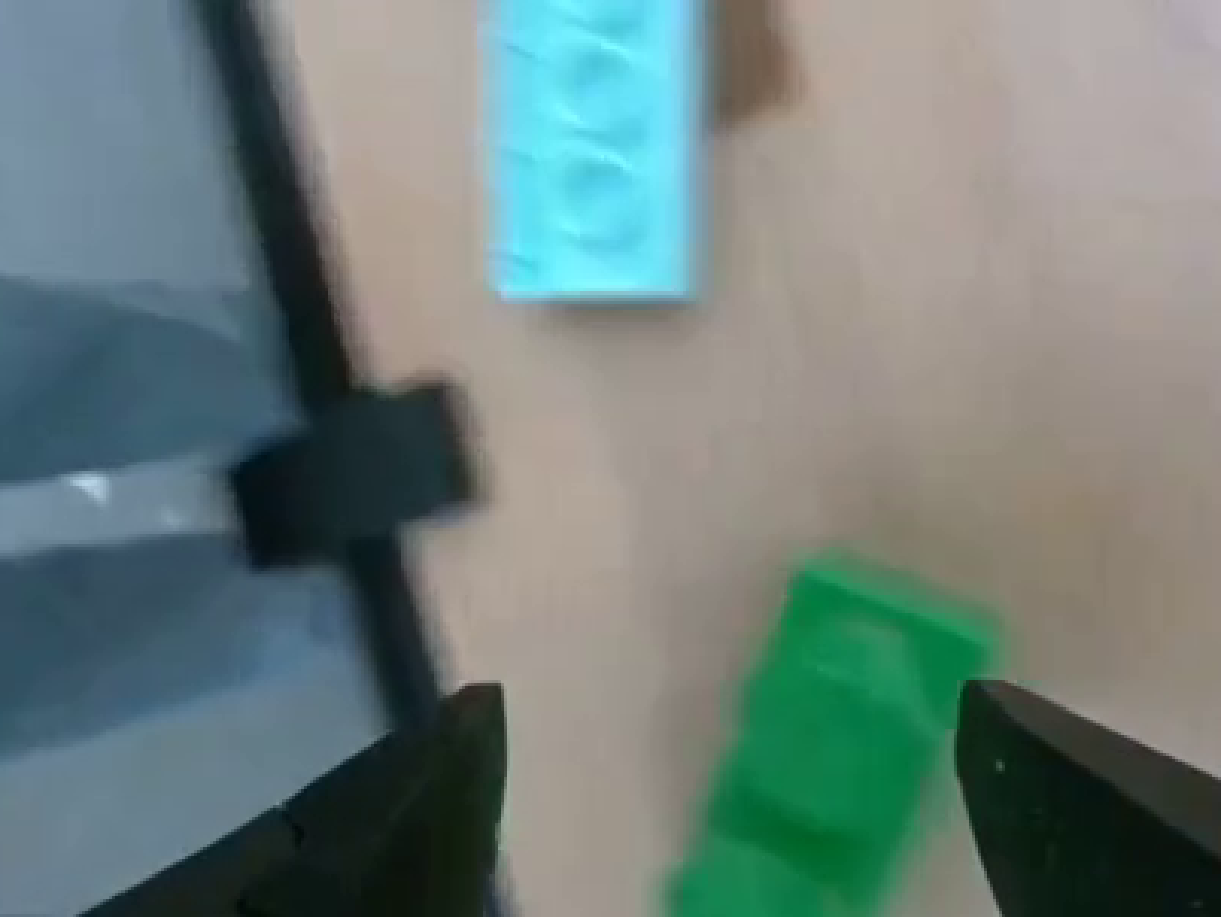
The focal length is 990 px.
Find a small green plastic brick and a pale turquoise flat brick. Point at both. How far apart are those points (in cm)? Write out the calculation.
Small green plastic brick: at (818, 787), depth ~ 12.4 cm
Pale turquoise flat brick: at (602, 147), depth ~ 14.7 cm
Gap across the image ~ 9.5 cm
Depth gap = 14.7 - 12.4 = 2.3 cm
Total distance = sqrt(gap across the image**2 + depth gap**2) = sqrt(9.5**2 + 2.3**2) = 9.8 cm
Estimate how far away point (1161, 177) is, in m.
0.130
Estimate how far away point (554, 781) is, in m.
0.182
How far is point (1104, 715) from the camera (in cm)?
14.2
